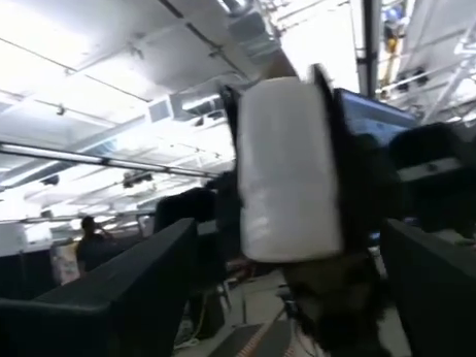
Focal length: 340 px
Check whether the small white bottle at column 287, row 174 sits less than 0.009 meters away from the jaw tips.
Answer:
no
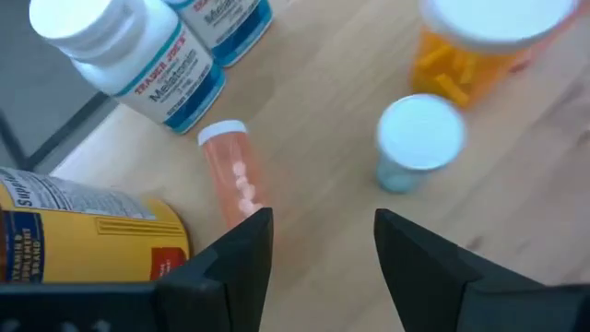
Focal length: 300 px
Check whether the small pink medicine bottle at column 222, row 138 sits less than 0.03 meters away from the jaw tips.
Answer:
no
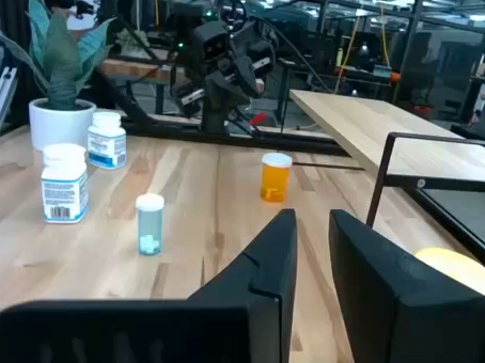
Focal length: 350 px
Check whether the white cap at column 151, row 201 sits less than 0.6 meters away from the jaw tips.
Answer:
yes
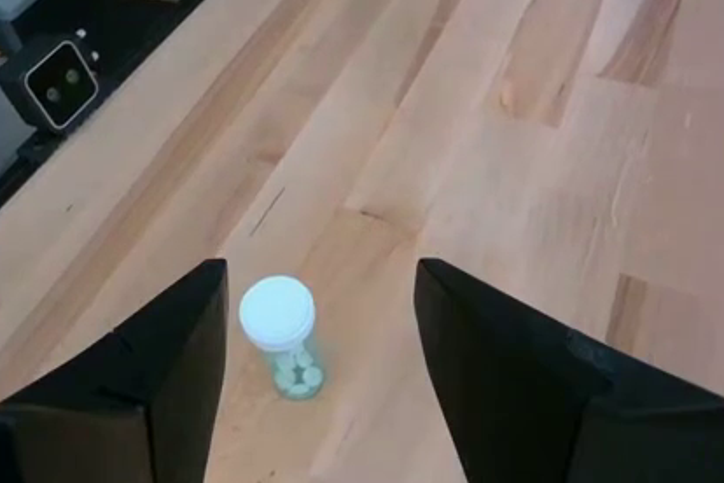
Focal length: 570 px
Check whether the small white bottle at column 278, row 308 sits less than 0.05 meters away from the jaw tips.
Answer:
no
